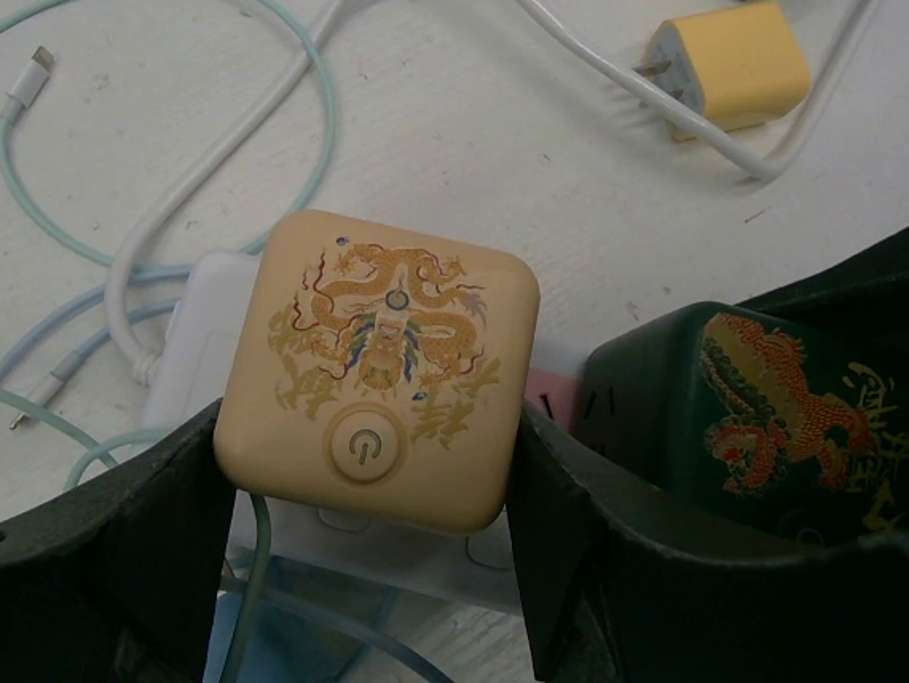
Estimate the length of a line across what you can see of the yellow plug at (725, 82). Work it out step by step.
True size ≈ 4.3 cm
Endpoints: (711, 11), (735, 128)
Apparent size = √((735 - 711)² + (128 - 11)²) = 119 px
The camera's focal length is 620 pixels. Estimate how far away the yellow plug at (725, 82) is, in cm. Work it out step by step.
Distance = focal length · true size / apparent size = 620 · 4.3 / 119 = 22.4 cm
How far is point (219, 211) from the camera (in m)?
0.218
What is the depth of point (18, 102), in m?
0.221
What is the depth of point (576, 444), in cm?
11.0
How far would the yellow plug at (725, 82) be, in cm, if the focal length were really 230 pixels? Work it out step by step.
Distance = focal length · true size / apparent size = 230 · 4.3 / 119 = 8.3 cm
